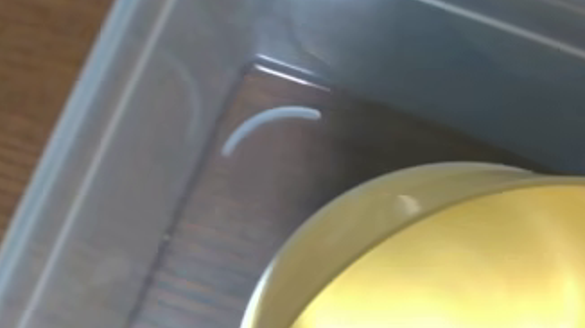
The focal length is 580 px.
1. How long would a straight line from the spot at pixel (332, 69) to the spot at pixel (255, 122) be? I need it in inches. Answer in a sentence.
The spot at pixel (332, 69) and the spot at pixel (255, 122) sit about 1.3 inches from each other.
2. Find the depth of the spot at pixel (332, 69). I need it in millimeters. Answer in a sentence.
From the viewpoint of this photo, the spot at pixel (332, 69) is 217 millimeters away.
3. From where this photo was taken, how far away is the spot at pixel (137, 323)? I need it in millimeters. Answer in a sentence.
The distance between the lens and the spot at pixel (137, 323) is 210 millimeters.
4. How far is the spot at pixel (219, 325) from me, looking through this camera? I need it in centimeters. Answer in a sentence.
The range from the camera to the spot at pixel (219, 325) is 21.1 centimeters.
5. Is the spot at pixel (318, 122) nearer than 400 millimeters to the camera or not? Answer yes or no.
yes
